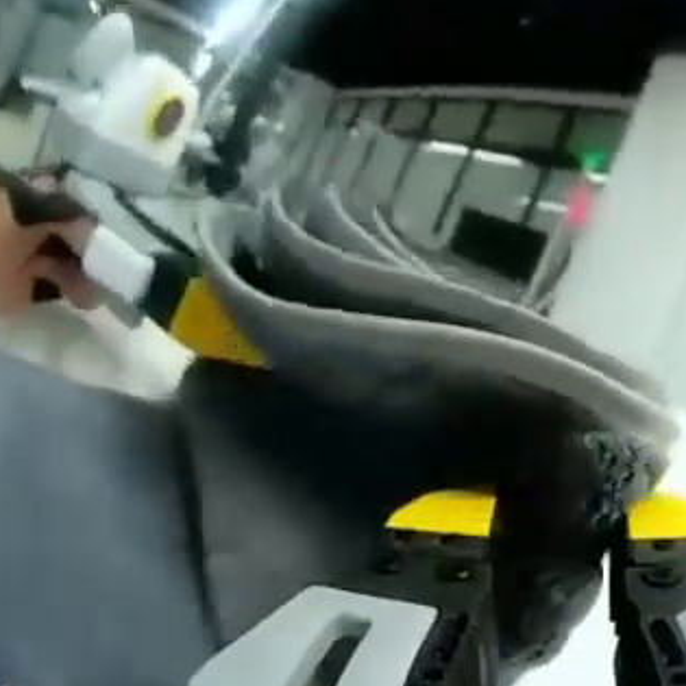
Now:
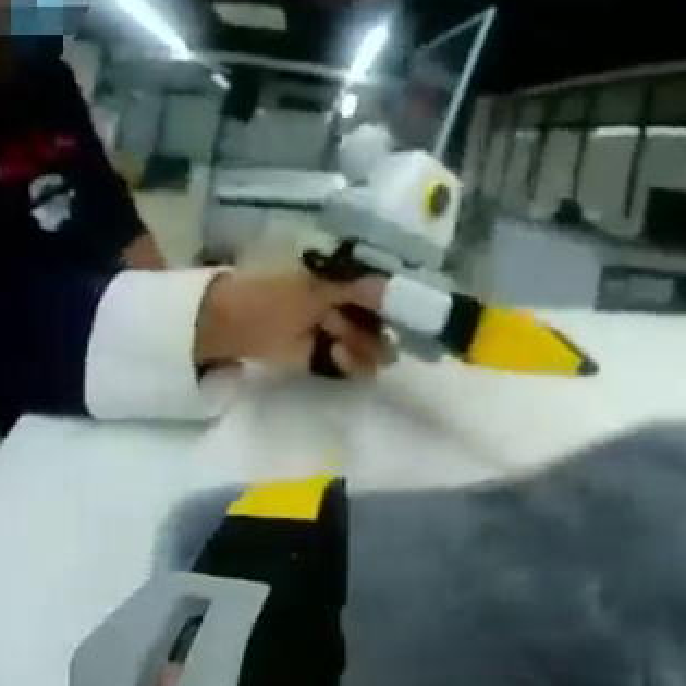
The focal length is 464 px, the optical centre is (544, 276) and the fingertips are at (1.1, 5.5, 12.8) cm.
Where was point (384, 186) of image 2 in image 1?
[112, 93]
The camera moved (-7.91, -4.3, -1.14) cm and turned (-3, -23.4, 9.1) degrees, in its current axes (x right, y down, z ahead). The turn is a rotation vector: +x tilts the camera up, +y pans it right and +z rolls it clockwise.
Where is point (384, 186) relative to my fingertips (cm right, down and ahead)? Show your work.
Match in image 1: (112, 93)
Lens distortion: too large to triangulate
Depth ≈ 25.4 cm
Right of the camera ≈ -9.3 cm
Down from the camera ≈ -5.2 cm
From the fingertips = (right, down, depth) - fingertips = (-9.3, -5.2, 25.4) - (1.1, 5.5, 12.8) = (-10.4, -10.7, 12.6) cm
Between the fingers? no
